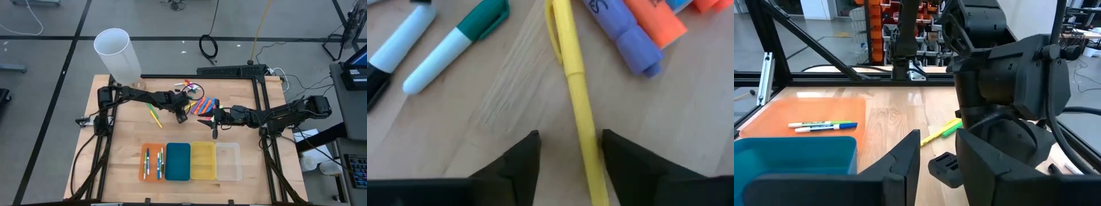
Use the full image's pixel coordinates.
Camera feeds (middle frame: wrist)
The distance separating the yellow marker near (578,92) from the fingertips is 2.8 centimeters.
